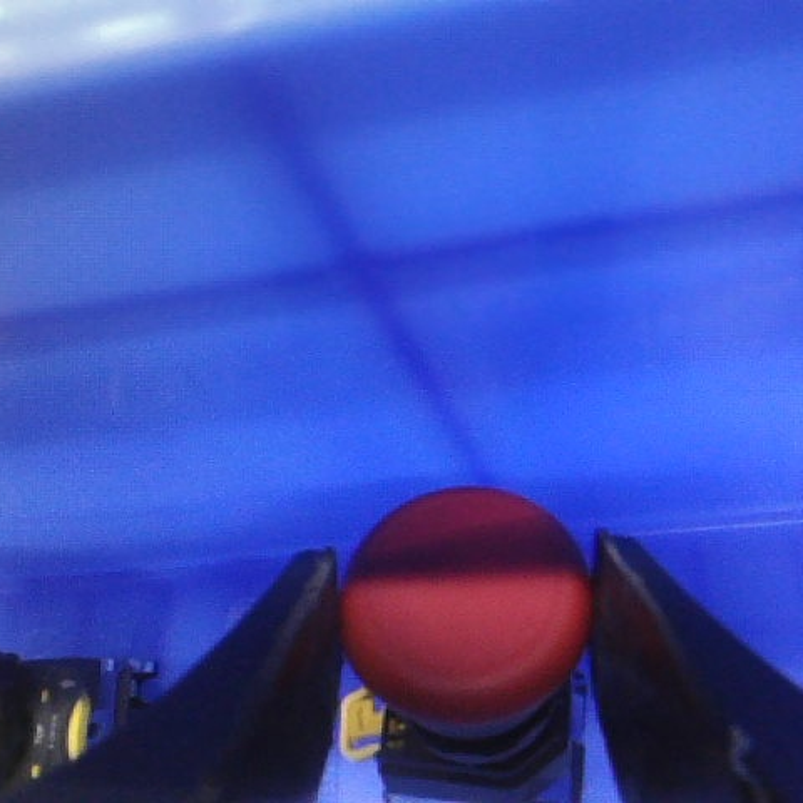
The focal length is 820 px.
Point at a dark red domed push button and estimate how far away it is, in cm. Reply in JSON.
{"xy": [467, 593], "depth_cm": 9.9}
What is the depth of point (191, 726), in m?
0.073
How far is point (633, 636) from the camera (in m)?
0.093
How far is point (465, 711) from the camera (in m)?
0.092
